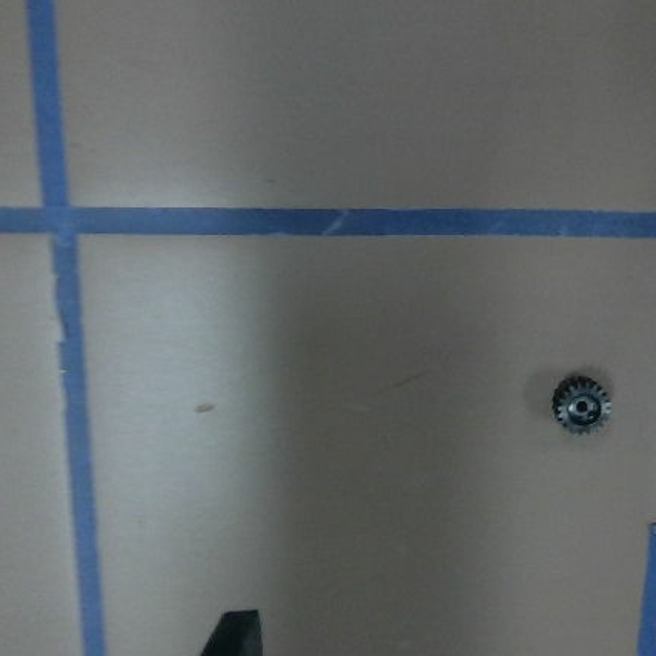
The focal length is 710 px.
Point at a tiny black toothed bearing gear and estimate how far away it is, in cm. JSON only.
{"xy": [579, 401], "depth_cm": 28.6}
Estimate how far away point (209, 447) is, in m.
0.29
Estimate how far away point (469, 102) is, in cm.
26.2
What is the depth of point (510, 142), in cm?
26.6
